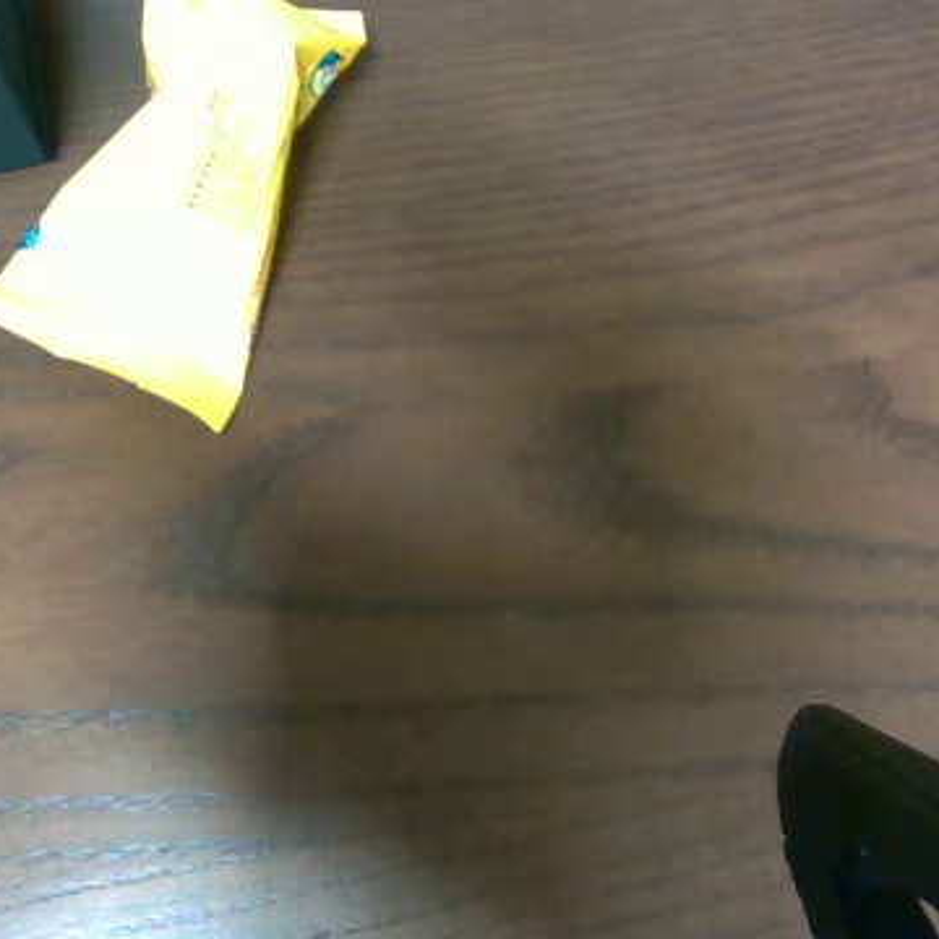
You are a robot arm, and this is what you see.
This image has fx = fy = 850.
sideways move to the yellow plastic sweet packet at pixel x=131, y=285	5.4 cm to the left
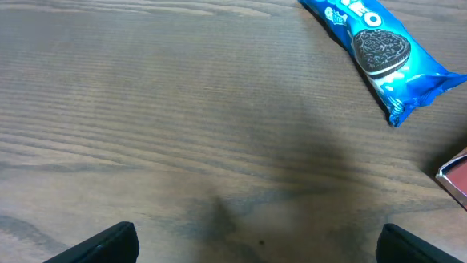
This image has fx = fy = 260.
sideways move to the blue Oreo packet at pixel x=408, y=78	10.9 cm to the right
